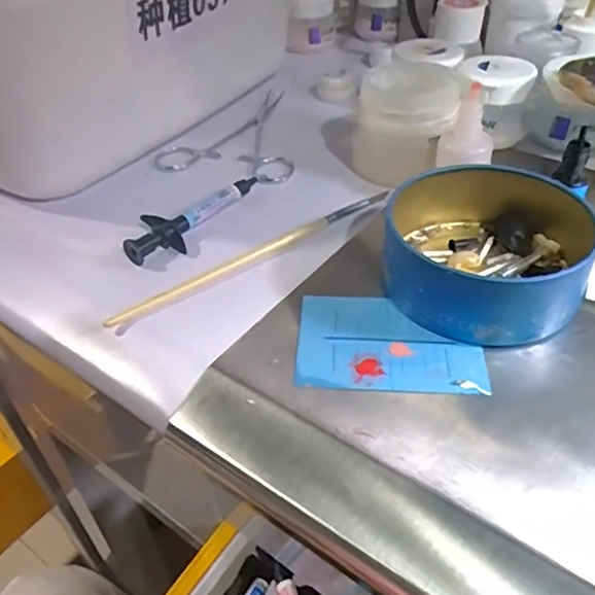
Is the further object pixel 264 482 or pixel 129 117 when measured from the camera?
pixel 129 117

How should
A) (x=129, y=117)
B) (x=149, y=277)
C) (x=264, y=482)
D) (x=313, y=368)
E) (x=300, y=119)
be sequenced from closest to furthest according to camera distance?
(x=264, y=482) < (x=313, y=368) < (x=149, y=277) < (x=129, y=117) < (x=300, y=119)

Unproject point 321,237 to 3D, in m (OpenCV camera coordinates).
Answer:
(0.014, -0.034, 0.327)

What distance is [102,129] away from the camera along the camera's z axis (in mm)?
376

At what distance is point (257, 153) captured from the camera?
0.41 metres

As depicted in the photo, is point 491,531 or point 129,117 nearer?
point 491,531

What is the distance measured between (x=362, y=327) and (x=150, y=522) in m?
0.48

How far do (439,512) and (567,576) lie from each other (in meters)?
0.04

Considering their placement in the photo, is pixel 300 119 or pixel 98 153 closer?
pixel 98 153

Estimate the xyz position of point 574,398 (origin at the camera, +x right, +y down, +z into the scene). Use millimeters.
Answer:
(115, 42, 240)

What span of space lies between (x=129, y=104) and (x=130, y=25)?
0.166 feet

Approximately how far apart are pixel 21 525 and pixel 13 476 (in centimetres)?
8.2

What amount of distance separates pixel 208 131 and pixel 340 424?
270mm

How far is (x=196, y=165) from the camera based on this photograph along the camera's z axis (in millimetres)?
399

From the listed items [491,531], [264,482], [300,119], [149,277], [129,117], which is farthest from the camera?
[300,119]

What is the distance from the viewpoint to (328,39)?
554 mm

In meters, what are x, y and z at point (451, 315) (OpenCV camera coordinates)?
(0.068, 0.008, 0.256)

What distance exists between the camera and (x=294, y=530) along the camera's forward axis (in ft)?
0.72

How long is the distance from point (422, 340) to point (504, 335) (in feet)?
0.12

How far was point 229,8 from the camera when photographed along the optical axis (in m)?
0.39

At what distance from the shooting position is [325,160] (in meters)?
0.40

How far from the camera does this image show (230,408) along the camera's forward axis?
245 millimetres

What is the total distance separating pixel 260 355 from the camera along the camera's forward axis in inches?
10.35
